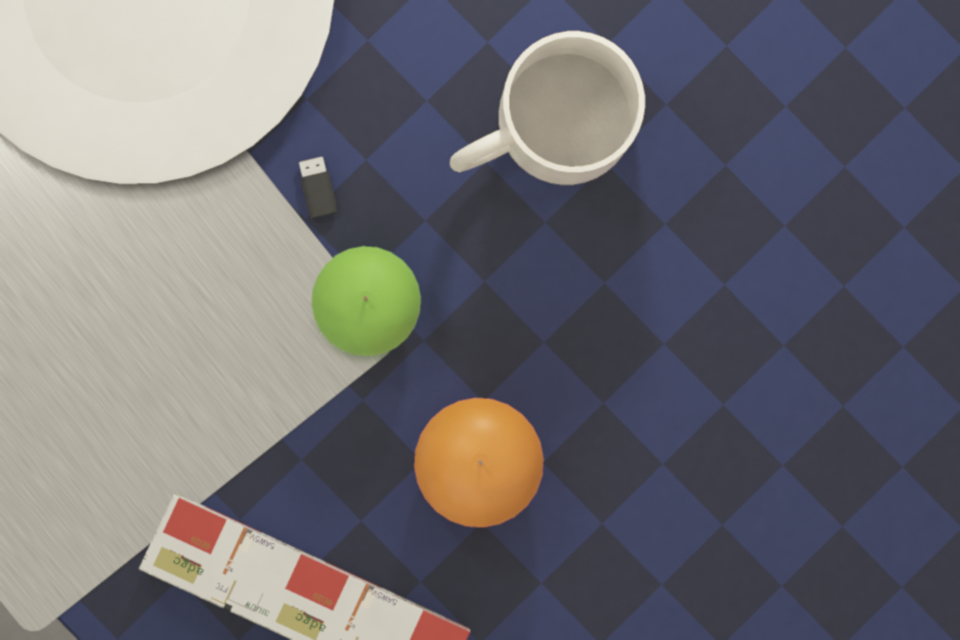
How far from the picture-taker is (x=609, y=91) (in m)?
1.95

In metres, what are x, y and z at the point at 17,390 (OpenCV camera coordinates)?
(-0.270, 0.041, 1.934)

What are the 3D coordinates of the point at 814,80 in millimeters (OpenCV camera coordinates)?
(197, -141, 1956)

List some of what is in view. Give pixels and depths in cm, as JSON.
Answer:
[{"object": "mug", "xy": [564, 110], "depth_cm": 194.7}]

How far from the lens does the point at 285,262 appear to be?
194.2cm

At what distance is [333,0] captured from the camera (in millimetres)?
1927

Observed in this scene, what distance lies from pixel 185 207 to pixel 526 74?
0.705 ft

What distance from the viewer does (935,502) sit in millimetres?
1947

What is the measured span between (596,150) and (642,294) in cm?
8.9

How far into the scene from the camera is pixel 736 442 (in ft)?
6.38

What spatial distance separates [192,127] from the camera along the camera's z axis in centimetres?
193.2

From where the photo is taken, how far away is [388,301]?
6.187ft

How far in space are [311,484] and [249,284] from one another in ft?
0.40

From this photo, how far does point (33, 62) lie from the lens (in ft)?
6.35

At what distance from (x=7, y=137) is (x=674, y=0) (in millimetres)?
399
